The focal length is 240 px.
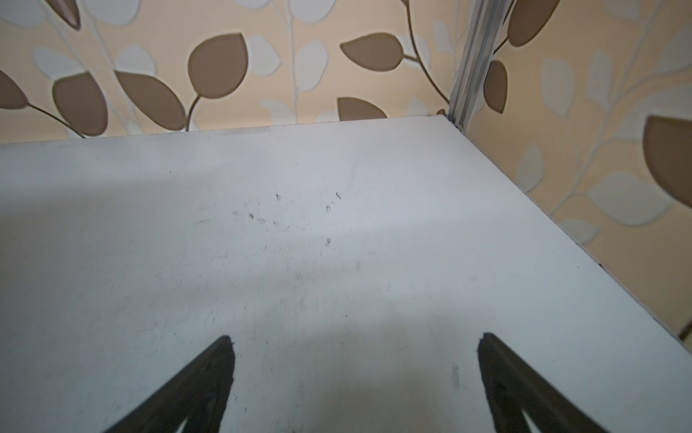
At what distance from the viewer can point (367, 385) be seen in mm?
158

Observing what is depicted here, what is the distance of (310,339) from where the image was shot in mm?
179

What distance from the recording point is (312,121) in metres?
0.458

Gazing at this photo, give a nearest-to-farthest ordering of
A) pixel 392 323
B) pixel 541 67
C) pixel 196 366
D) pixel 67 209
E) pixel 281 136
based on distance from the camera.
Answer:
pixel 196 366
pixel 392 323
pixel 67 209
pixel 541 67
pixel 281 136

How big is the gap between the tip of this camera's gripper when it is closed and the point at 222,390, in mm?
49

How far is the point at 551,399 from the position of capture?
6.4 centimetres

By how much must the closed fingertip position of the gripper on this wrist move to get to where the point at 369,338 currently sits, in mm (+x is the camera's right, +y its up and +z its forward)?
(13, -36, 83)

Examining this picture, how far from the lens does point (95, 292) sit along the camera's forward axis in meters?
0.204

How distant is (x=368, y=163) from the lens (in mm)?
347

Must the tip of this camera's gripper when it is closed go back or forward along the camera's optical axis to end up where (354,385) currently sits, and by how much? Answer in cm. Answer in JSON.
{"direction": "forward", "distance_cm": 6.3}

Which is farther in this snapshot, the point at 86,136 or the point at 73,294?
the point at 86,136

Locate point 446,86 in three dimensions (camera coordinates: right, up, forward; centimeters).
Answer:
(17.9, 22.3, 46.0)

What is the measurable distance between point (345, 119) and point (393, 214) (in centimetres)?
26.2

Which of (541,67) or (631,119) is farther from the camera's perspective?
(541,67)

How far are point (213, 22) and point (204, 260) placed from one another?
0.332m

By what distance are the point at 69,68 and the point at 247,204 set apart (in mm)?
362

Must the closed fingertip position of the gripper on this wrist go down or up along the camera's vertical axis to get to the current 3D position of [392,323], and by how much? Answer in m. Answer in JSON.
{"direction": "down", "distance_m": 0.029}

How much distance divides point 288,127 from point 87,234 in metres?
0.292

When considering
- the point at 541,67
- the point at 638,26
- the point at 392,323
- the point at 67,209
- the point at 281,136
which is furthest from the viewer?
the point at 281,136

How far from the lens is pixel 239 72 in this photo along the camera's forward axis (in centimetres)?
39.4

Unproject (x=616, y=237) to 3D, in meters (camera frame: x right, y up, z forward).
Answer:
(0.262, -0.024, 0.239)

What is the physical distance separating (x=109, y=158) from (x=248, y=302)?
35.1 cm

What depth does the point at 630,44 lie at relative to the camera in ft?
0.719

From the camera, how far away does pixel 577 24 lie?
26.8 cm

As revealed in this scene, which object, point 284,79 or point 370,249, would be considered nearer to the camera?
point 370,249

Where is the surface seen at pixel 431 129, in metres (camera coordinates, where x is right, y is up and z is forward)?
(0.141, 0.135, 0.427)
